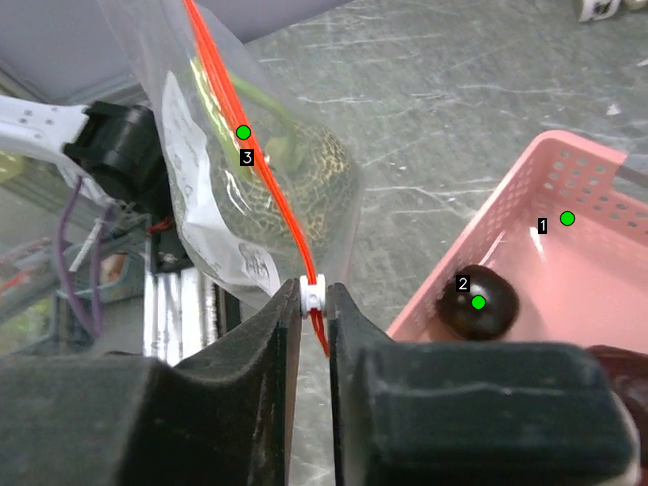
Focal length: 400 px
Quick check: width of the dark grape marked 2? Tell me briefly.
59 mm
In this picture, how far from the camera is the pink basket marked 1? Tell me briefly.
Close to 375 mm.
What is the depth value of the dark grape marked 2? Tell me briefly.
About 314 mm.
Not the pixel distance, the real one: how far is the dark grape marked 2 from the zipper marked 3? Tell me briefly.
Estimated: 234 mm.
